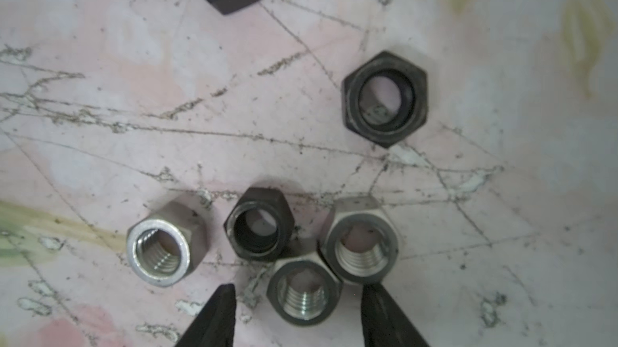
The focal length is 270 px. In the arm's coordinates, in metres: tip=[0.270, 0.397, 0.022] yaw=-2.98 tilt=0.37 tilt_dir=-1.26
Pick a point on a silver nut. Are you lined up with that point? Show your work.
Silver nut: at (304, 293)
Spot straight below the gripper: (297, 299)
Error right in the picture: about 0.002 m
Error up in the picture: about 0.001 m
Picture right, in the arm's axes = (cos(yaw), sin(yaw)) = (cos(-2.98), sin(-2.98)) = (-0.987, -0.161)
Picture up, in the arm's axes = (-sin(yaw), cos(yaw)) = (0.161, -0.987)
Move = error right * picture right + error up * picture up = 0.002 * (-0.987, -0.161) + 0.001 * (0.161, -0.987) = (-0.002, -0.001) m
Goal = tip + move = (0.270, 0.397) + (-0.002, -0.001) = (0.268, 0.396) m
Distance to move = sqrt((-0.002)^2 + (-0.001)^2) = 0.002 m
Lined up (within 0.02 m)? 0.002 < 0.02, so yes
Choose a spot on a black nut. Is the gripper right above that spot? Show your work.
Black nut: at (258, 225)
Spot straight below the gripper: (297, 299)
Error right in the picture: about -0.014 m
Error up in the picture: about 0.025 m
Picture right, in the arm's axes = (cos(yaw), sin(yaw)) = (cos(-2.98), sin(-2.98)) = (-0.987, -0.161)
Picture up, in the arm's axes = (-sin(yaw), cos(yaw)) = (0.161, -0.987)
Move = error right * picture right + error up * picture up = -0.014 * (-0.987, -0.161) + 0.025 * (0.161, -0.987) = (0.018, -0.022) m
Goal = tip + move = (0.270, 0.397) + (0.018, -0.022) = (0.288, 0.375) m
Distance to move = sqrt(0.018^2 + (-0.022)^2) = 0.028 m
Lined up (within 0.02 m)? 0.028 >= 0.02, so no
